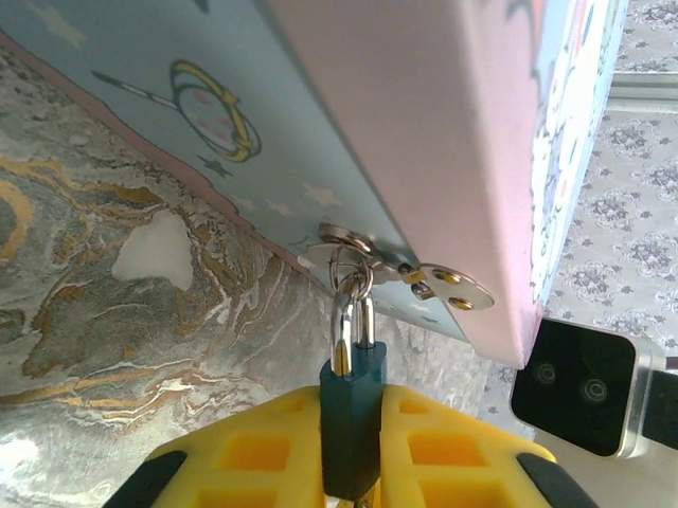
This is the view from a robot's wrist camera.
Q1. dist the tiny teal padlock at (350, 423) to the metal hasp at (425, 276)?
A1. 3.1 cm.

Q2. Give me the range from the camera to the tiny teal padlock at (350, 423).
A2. 7.9 cm.

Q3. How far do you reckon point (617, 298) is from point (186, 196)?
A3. 67.0 cm.

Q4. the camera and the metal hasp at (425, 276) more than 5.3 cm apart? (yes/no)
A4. Yes.

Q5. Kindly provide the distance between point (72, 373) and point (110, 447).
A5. 2.4 cm.

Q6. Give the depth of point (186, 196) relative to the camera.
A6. 9.9 cm.

